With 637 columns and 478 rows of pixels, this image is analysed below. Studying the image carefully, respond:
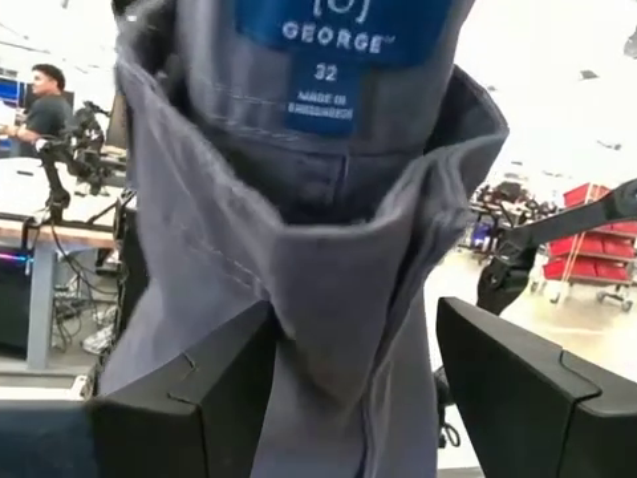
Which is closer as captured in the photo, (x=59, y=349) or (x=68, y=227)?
(x=68, y=227)

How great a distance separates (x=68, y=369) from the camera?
2240 mm

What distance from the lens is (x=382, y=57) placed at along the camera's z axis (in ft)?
0.294

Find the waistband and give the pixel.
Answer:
(317, 199)

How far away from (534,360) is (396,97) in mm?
59

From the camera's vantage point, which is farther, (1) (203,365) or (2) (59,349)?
(2) (59,349)

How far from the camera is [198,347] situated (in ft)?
0.250

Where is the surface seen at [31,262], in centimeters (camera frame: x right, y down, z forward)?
(-143.2, 11.6, 212.5)

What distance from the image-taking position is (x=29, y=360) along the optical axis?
2.206 meters

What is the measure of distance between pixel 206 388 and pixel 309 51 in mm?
67

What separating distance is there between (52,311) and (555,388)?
2.578 m

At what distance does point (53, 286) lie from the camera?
2.175 meters

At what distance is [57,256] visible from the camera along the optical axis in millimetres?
2108

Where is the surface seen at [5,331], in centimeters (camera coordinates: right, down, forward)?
(-164.5, 48.5, 223.8)

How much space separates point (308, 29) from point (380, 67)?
17 millimetres

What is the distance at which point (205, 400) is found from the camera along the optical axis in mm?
61

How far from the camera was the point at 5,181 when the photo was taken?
2081 millimetres

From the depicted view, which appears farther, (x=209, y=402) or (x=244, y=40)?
(x=244, y=40)
